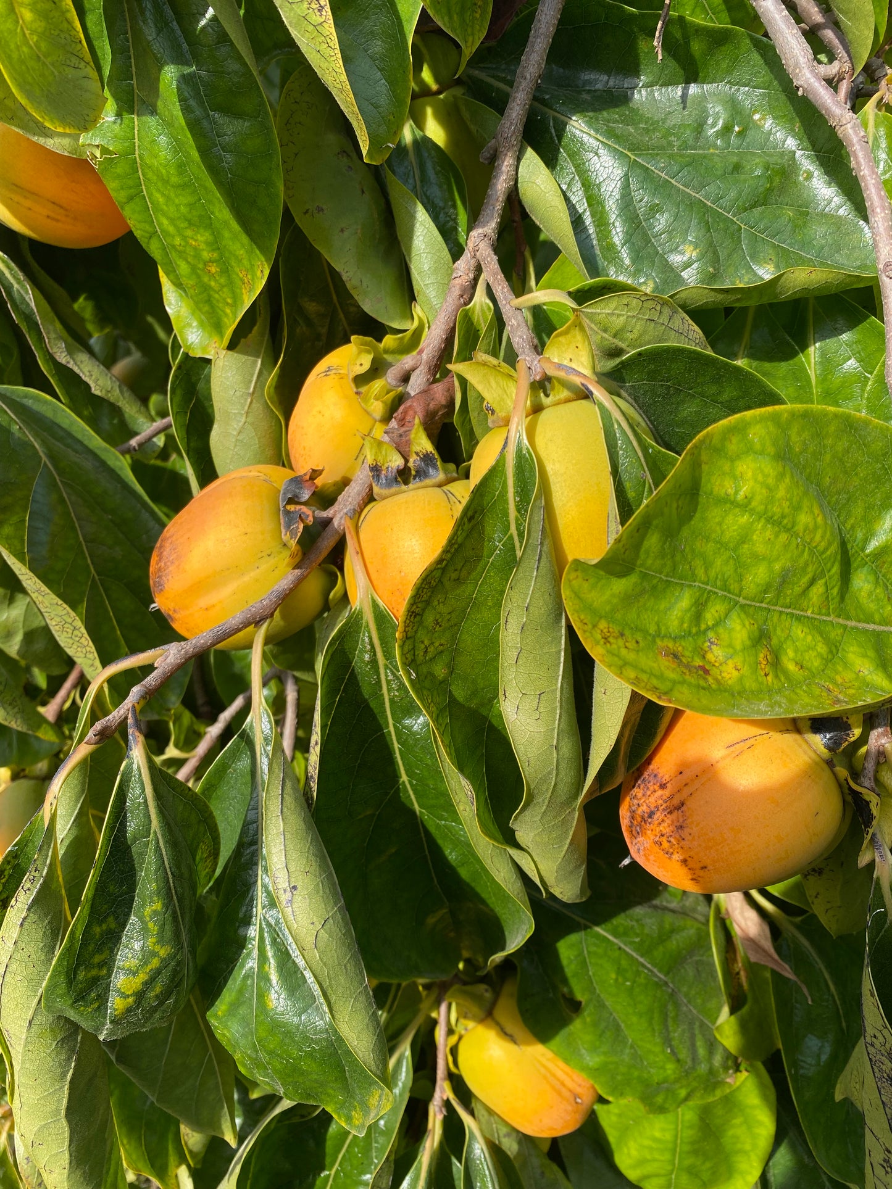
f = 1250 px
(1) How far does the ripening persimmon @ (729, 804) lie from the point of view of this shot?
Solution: ~354 millimetres
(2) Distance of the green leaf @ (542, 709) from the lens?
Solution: ~333 millimetres
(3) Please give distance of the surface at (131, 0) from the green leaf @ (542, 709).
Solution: ~263 millimetres
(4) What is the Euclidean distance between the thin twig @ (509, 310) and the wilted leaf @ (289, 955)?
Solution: ~213 millimetres
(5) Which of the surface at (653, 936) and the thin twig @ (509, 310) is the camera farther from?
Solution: The surface at (653, 936)
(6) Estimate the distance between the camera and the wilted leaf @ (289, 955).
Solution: ~399 millimetres
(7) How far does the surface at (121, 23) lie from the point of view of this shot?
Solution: ~396 millimetres
